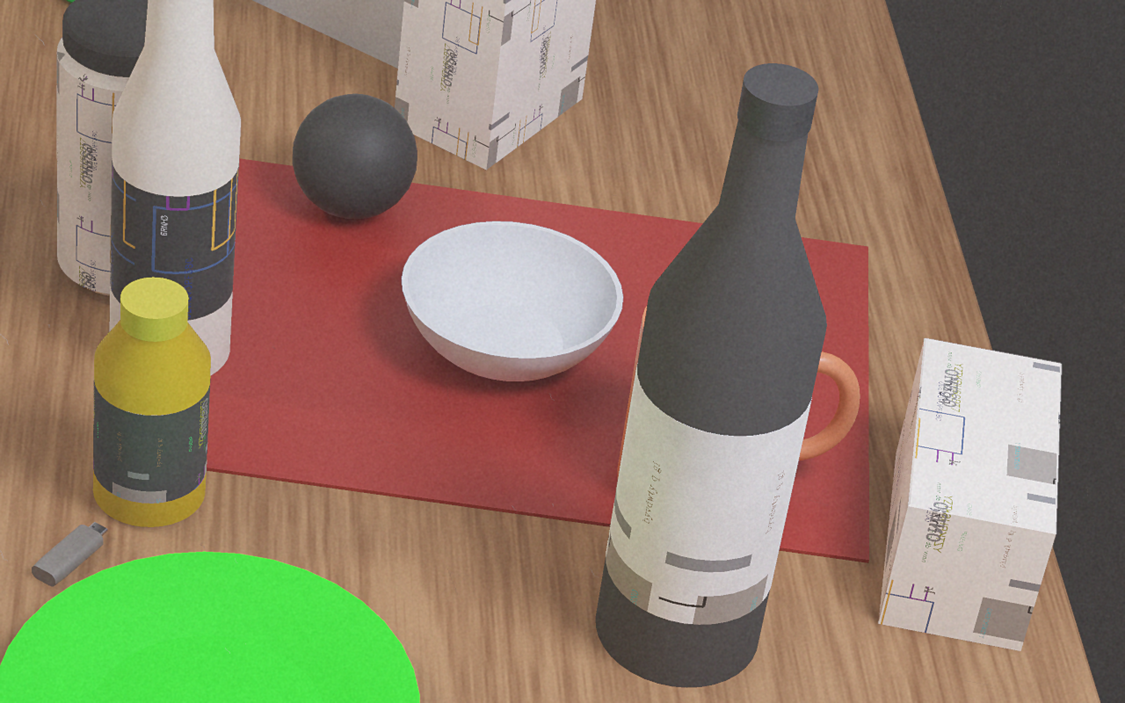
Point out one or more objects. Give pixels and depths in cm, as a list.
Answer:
- ball (354,156): 147.1 cm
- box (973,496): 128.2 cm

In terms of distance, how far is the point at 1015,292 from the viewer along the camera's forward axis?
225.8 cm

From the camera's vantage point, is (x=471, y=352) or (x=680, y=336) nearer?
(x=680, y=336)

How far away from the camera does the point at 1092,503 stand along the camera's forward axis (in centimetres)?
204.6

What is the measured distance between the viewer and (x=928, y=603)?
1306 mm

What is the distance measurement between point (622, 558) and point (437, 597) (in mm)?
101

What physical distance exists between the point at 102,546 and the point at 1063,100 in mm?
1073

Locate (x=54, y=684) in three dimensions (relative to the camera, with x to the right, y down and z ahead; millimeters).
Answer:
(-219, 144, 1217)

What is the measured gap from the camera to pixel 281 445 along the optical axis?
4.486 ft

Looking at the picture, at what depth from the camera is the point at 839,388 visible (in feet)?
4.414

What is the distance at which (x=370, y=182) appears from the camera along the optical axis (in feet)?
4.845

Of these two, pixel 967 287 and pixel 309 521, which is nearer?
pixel 309 521

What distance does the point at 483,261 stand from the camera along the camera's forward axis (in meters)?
1.467

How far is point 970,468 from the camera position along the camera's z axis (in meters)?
1.297

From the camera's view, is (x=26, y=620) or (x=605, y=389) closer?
(x=26, y=620)

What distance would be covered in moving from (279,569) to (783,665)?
234 millimetres

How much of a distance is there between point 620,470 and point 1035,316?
1024mm

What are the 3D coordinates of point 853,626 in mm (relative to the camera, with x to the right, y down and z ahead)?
(136, 128, 1316)
